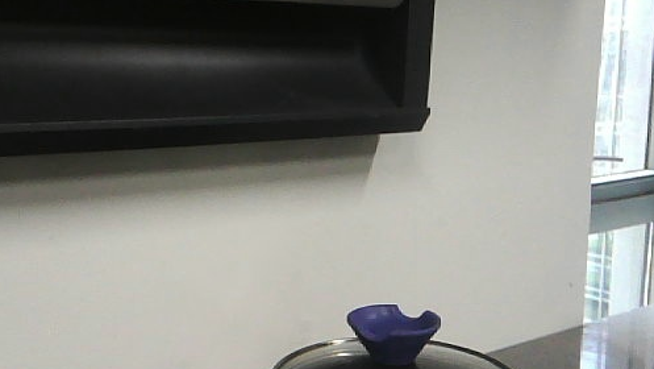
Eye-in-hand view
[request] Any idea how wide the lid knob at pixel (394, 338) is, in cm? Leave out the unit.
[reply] 5
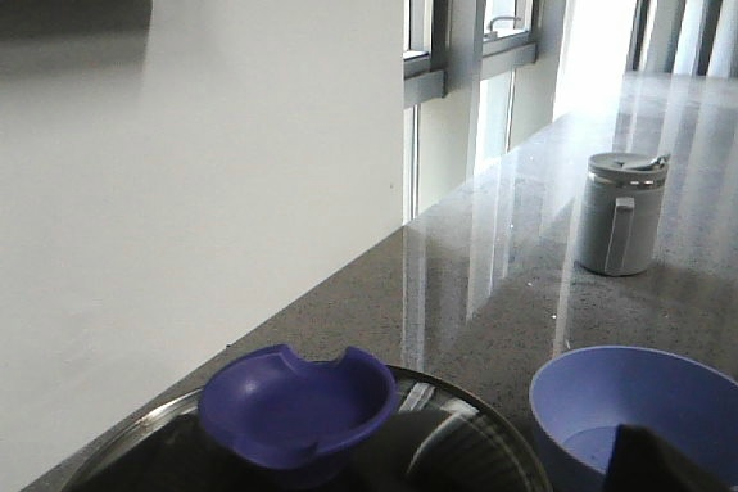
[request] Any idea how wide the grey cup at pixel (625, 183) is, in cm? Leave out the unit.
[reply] 8
